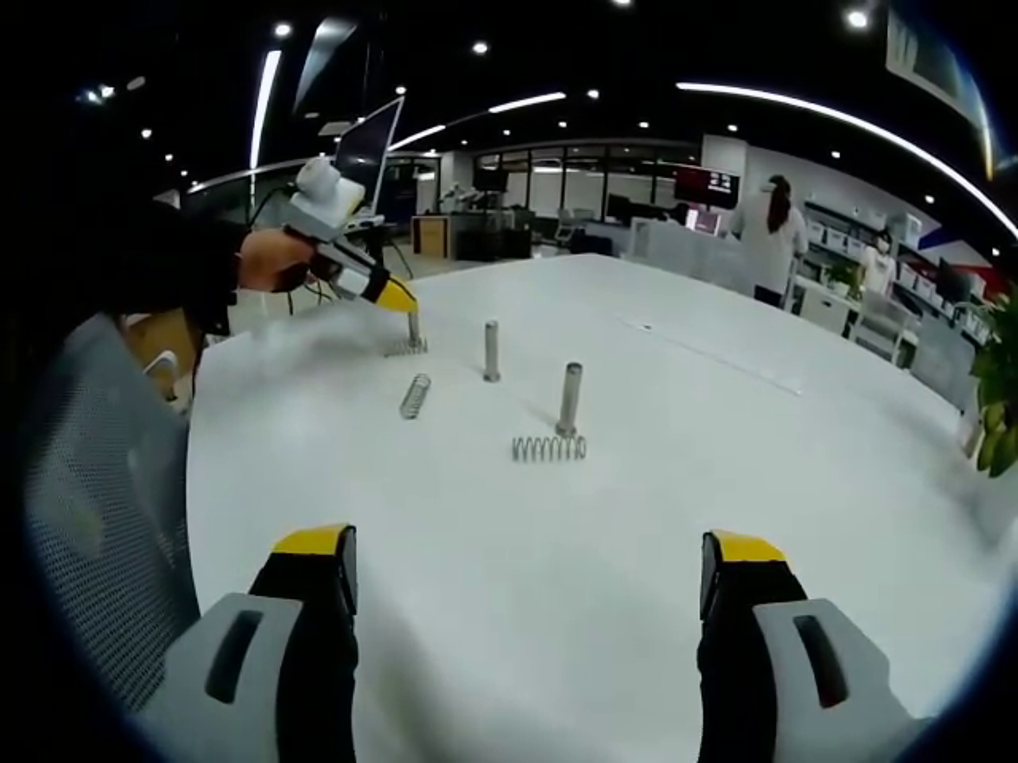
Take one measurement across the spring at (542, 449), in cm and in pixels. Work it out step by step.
Physical span ~ 5.5 cm
Edge pixels: (511, 449), (586, 449)
Span in pixels = 586 - 511 = 75 px
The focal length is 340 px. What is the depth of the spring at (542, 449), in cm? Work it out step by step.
Depth = focal length * physical span / span in pixels = 340 * 5.5 / 75 = 24.9 cm
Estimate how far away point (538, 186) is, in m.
5.841
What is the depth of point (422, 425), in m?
0.263
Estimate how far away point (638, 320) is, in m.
0.515
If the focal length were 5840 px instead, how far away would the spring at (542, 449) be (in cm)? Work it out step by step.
Depth = focal length * physical span / span in pixels = 5840 * 5.5 / 75 = 428.3 cm
